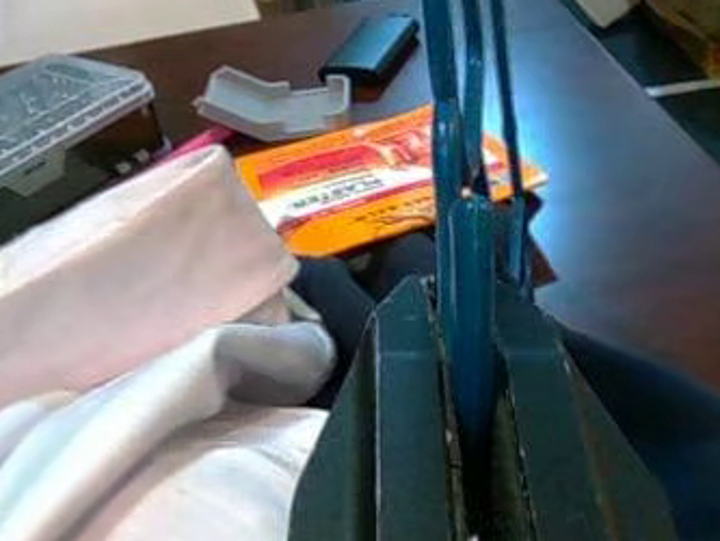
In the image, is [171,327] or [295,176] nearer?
[171,327]

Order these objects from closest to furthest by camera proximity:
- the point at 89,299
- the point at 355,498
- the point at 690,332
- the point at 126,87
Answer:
the point at 355,498, the point at 89,299, the point at 690,332, the point at 126,87

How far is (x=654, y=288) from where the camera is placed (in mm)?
340

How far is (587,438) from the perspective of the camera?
0.079 metres

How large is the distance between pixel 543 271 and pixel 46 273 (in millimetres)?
211

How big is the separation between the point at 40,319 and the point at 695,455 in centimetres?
16.0

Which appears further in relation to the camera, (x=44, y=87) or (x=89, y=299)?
(x=44, y=87)

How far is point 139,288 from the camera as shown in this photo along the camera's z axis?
0.211m

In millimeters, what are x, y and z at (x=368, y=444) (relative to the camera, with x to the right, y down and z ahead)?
(1, 15, 80)

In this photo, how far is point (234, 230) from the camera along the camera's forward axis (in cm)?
22.7

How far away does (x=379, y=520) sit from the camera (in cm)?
7.2

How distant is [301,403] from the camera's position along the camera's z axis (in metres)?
0.191

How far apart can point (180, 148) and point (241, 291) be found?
279mm

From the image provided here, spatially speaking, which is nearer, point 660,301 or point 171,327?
point 171,327

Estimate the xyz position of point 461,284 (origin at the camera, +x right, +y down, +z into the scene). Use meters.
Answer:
(0.010, 0.001, 0.090)

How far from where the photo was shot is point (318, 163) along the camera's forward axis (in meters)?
0.431

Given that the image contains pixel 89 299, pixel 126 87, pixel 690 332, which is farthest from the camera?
pixel 126 87

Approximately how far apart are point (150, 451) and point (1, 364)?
0.058 metres

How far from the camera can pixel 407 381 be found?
0.276ft

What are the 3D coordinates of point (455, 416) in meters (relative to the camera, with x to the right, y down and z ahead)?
(0.009, 0.014, 0.087)

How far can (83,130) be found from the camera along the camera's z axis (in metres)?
0.439

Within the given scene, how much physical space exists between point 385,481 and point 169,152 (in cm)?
43.7
